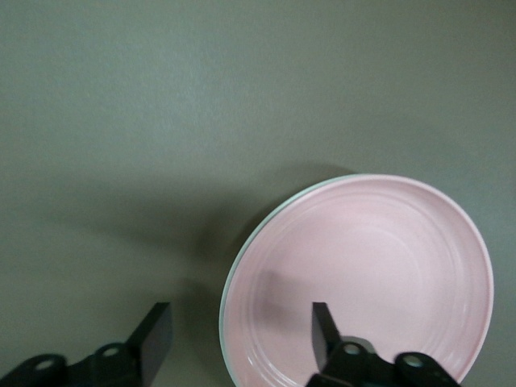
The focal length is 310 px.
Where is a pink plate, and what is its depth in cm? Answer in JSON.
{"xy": [363, 274], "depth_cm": 23.4}
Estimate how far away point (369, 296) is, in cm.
23.8
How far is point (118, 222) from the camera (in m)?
0.205
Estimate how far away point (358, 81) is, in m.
0.223
